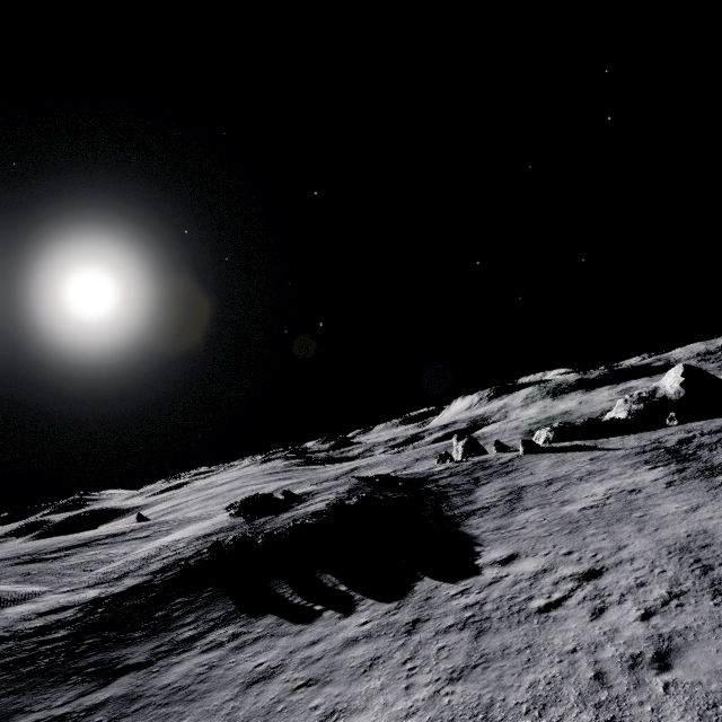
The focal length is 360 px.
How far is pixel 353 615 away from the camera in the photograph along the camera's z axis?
1258 cm

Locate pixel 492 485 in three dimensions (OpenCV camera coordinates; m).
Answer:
(8.97, 8.51, 24.64)

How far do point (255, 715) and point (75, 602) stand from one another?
52.4ft

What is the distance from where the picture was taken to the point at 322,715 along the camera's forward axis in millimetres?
8305

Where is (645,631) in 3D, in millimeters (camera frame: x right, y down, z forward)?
(6676, 6332, 8461)

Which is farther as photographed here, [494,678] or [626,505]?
[626,505]

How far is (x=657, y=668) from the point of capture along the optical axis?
7352 mm

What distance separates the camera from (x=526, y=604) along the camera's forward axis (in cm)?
1075

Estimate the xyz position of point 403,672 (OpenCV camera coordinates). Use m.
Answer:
(1.06, 7.84, 9.07)

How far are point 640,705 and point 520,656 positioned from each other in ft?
8.26

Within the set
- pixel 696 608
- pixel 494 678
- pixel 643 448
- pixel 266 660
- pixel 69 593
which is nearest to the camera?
pixel 494 678

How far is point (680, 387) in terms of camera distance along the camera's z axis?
39.0 metres

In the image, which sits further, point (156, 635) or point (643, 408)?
point (643, 408)

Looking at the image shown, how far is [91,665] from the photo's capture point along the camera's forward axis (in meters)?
12.9

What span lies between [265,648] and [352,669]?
370 cm

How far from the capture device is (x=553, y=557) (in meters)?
13.2

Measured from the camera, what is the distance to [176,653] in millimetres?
12617

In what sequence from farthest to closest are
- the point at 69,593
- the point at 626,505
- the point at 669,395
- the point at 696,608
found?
the point at 669,395, the point at 69,593, the point at 626,505, the point at 696,608

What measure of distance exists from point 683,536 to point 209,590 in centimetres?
1934

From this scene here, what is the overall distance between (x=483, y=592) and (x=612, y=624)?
389 centimetres

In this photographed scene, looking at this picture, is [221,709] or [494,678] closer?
[494,678]

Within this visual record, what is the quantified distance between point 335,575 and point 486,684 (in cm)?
918

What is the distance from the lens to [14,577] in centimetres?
2331
